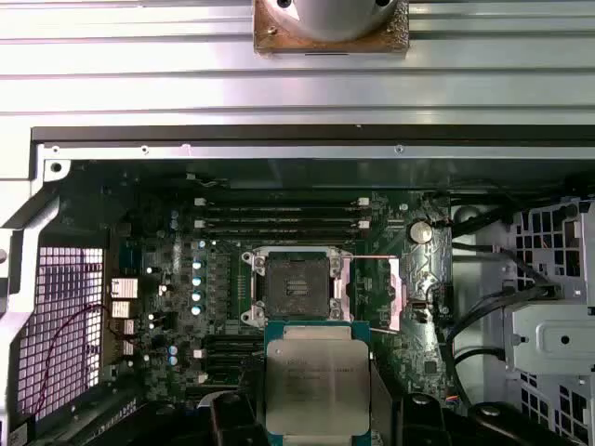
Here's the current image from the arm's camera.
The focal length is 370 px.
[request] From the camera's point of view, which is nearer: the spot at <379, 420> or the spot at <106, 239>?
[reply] The spot at <379, 420> is nearer.
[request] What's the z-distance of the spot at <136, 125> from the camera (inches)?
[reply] The camera is 7.9in from the spot at <136, 125>.
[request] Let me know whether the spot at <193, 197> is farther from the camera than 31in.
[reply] no
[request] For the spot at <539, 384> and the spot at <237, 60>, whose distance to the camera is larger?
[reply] I'd go with the spot at <237, 60>.
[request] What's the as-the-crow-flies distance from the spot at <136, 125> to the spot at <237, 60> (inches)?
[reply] roughly 8.3in
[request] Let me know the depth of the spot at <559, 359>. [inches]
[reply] Around 9.9in.
